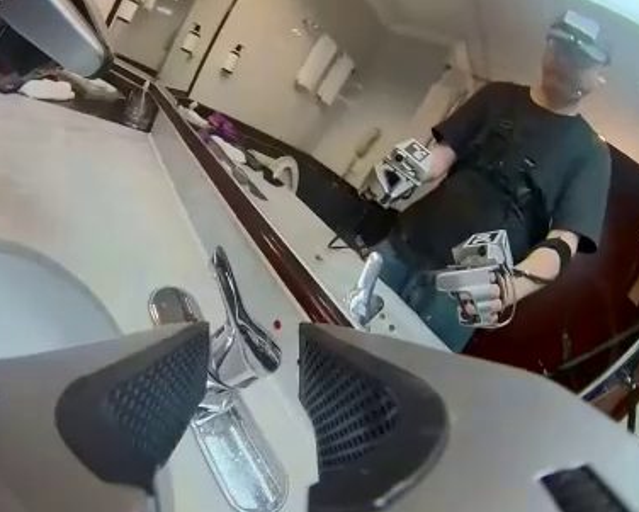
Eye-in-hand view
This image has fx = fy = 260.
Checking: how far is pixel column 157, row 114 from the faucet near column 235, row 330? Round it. 80 centimetres
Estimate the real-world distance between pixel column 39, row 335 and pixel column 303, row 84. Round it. 174 centimetres
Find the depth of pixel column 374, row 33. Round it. 148 centimetres
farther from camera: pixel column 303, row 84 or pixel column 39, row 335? pixel column 303, row 84
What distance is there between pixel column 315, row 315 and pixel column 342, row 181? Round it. 173 centimetres
